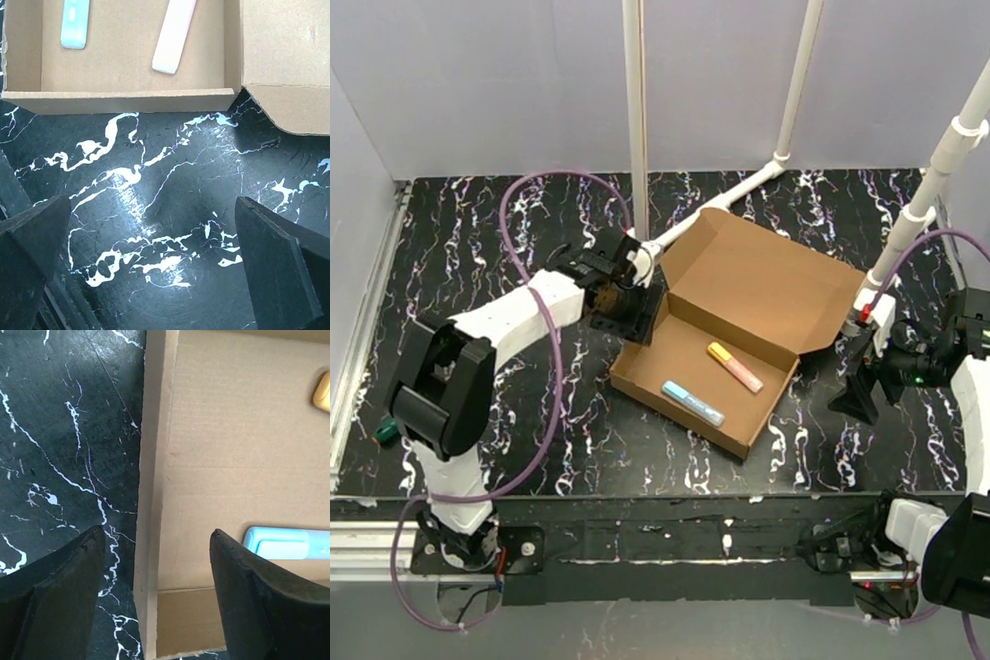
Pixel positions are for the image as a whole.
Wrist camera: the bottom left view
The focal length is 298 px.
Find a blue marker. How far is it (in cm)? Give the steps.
Location: (313, 543)
Opposite edges: (313, 559), (314, 530)
Size in the image = sqrt((314 - 313)^2 + (559 - 530)^2) = 29 px
Actual size ≈ 2.2 cm
Distance = focal length * actual size / size in the image = 298 * 2.2 / 29 = 22.6 cm
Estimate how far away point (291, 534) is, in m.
0.21
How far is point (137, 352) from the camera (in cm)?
16.4
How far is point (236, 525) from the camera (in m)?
0.22
